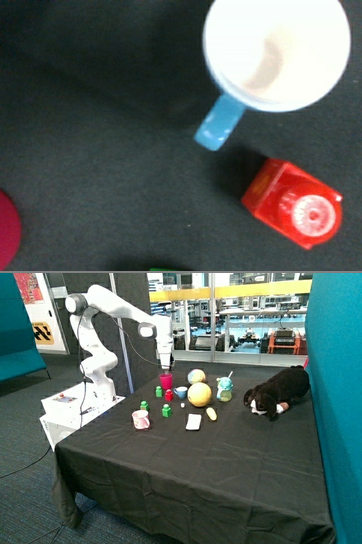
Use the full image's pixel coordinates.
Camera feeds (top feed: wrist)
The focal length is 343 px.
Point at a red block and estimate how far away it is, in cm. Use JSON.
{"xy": [294, 203], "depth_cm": 15.0}
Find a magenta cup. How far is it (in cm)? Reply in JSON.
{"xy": [6, 231], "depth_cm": 18.9}
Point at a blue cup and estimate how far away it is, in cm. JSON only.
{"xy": [277, 51], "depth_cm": 19.5}
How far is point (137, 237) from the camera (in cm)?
20.6
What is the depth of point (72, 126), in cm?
20.7
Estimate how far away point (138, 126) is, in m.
0.206
